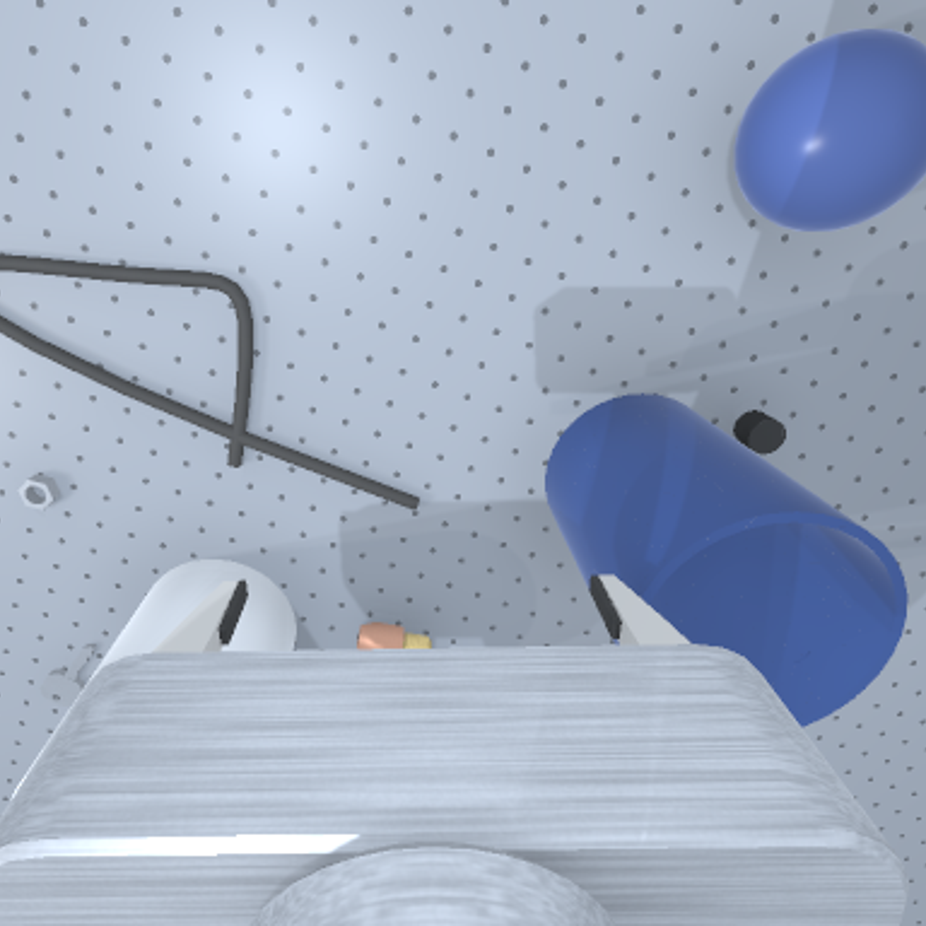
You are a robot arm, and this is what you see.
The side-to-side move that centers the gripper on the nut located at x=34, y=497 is 17 cm to the left.
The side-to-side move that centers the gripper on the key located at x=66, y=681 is 17 cm to the left.
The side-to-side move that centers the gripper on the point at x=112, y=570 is 14 cm to the left.
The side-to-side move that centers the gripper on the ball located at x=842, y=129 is 12 cm to the right.
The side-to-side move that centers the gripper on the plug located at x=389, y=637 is 1 cm to the left.
